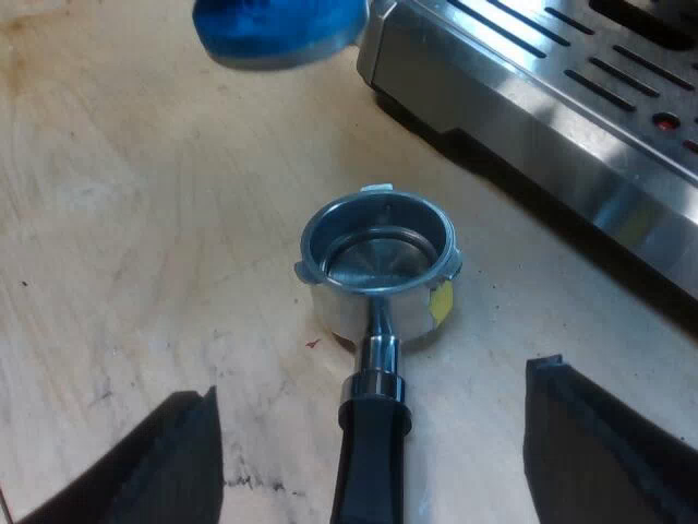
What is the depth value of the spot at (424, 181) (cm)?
About 33.3 cm from the camera.
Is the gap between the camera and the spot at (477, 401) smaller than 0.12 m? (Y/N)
N
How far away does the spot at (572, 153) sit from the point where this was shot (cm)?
Maybe 27.0 cm.
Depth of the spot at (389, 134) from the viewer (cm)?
Approximately 35.7 cm.
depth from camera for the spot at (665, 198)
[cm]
Looks like 24.7 cm.
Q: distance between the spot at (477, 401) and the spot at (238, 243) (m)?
Just about 0.131 m.
